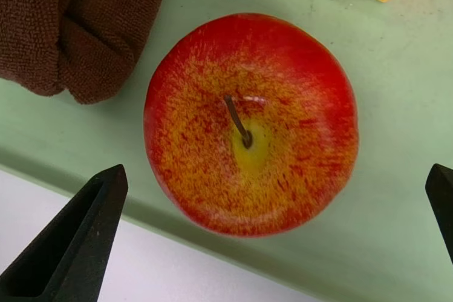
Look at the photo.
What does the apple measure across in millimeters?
69 mm.
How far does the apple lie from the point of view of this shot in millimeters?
128 mm.
